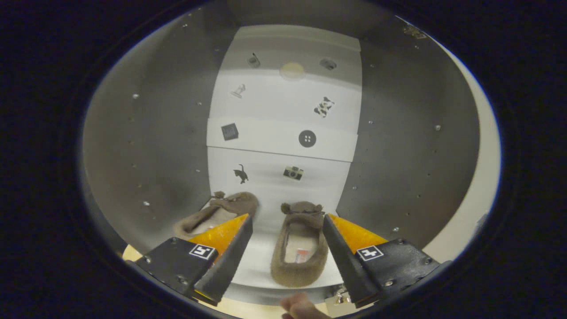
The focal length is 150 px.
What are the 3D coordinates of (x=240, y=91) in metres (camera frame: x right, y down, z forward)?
(-0.107, -0.193, 0.279)

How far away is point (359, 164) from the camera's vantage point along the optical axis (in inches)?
11.70

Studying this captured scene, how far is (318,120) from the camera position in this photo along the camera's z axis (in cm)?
30.5

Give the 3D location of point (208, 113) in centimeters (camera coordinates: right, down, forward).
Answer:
(-18.4, -14.0, 28.4)

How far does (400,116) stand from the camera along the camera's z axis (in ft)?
0.55

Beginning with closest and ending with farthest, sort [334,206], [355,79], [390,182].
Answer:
1. [390,182]
2. [355,79]
3. [334,206]

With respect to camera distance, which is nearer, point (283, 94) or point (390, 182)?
point (390, 182)

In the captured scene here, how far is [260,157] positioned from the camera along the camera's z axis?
325mm

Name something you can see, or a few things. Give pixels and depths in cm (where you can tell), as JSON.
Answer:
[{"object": "open white shoe cabinet", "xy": [155, 133]}, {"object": "white back panel", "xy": [283, 115], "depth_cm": 30.0}]

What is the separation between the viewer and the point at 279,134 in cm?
31.1

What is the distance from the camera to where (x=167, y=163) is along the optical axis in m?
0.17

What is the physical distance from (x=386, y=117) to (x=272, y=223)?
35.3 centimetres

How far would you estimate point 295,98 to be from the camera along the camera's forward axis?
289 millimetres

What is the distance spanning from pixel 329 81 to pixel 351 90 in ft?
0.19

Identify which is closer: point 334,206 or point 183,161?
point 183,161

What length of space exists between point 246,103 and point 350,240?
33.0 cm

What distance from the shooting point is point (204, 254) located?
63mm

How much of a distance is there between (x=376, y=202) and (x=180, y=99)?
0.40m
